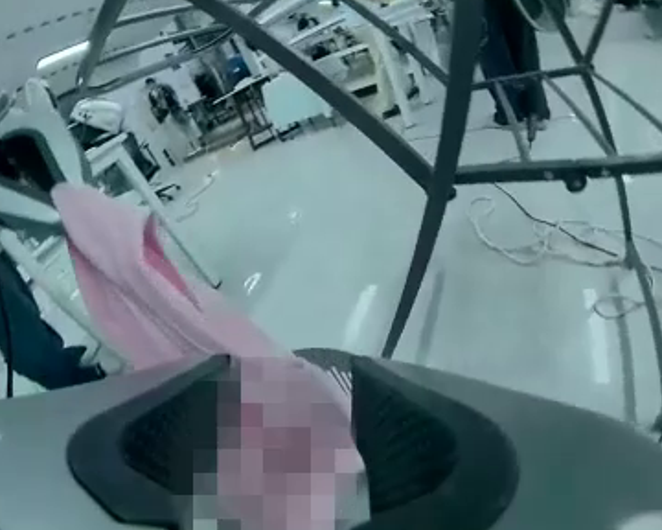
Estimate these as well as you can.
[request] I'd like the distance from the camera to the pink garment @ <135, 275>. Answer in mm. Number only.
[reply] 128
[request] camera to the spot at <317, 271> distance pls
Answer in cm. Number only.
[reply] 107.8
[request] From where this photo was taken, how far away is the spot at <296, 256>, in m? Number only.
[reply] 1.190
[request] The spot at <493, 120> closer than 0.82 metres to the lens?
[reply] no
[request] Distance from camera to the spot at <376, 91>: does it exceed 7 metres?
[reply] no
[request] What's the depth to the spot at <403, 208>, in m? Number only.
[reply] 1.176
